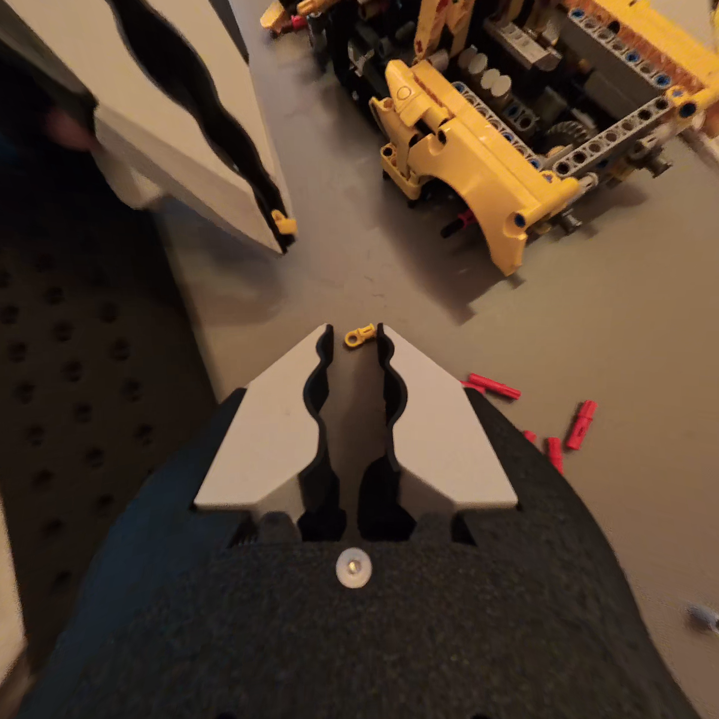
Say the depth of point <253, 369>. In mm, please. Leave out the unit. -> 156
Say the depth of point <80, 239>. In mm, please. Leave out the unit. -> 156
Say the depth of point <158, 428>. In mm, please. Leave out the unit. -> 134
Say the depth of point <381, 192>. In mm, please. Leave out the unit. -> 172
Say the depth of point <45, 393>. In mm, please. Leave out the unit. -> 140
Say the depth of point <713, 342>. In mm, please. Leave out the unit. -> 141
